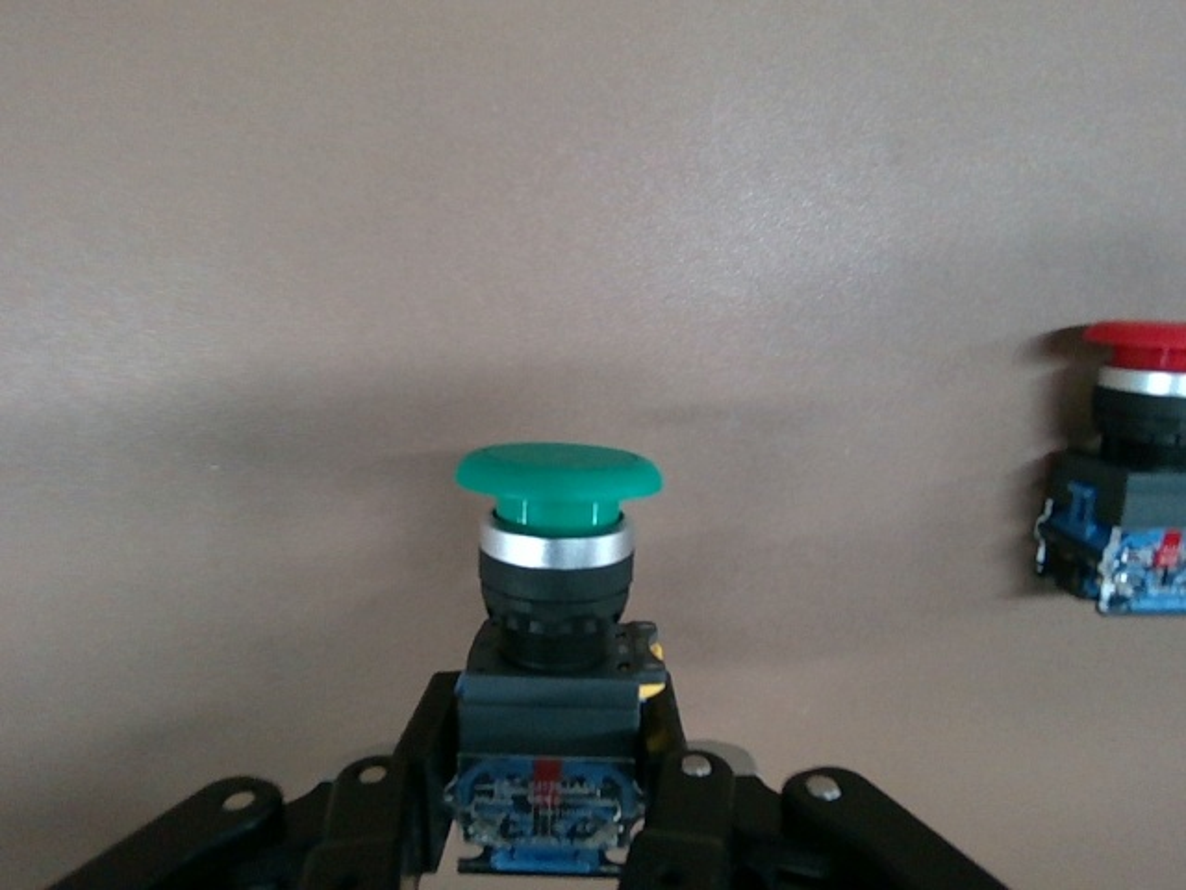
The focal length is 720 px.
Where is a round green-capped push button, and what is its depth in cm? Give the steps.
Position in the image: (562, 490)
Opposite edges: (471, 489), (658, 489)
Apparent size = 658 - 471 = 187 px
Physical size ≈ 3.4 cm
Distance from the camera = focal length · physical size / apparent size = 720 · 3.4 / 187 = 13.1 cm
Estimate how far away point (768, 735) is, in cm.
22.3
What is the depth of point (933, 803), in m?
0.23
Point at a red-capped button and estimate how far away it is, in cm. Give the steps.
Position in the image: (1142, 343)
Opposite edges: (1134, 369), (1136, 321)
Apparent size = √((1136 - 1134)² + (369 - 321)²) = 48 px
Physical size ≈ 1.2 cm
Distance from the camera = focal length · physical size / apparent size = 720 · 1.2 / 48 = 18.0 cm
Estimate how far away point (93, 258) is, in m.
0.19
